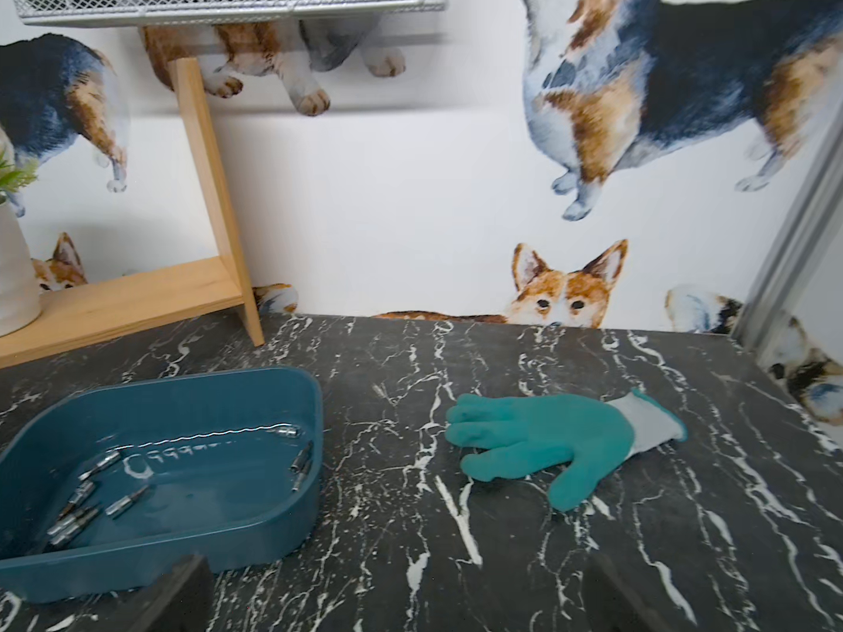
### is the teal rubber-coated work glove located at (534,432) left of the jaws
No

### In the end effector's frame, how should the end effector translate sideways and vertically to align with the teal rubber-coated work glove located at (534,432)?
Aligning the claw with the teal rubber-coated work glove located at (534,432) in the gripper's frame takes 12.6cm to the right and 14.6cm down.

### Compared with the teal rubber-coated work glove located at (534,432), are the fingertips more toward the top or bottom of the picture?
The fingertips are nearer the bottom of the picture than the teal rubber-coated work glove located at (534,432).

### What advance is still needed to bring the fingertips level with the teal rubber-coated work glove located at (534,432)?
The teal rubber-coated work glove located at (534,432) is 23.8cm ahead.

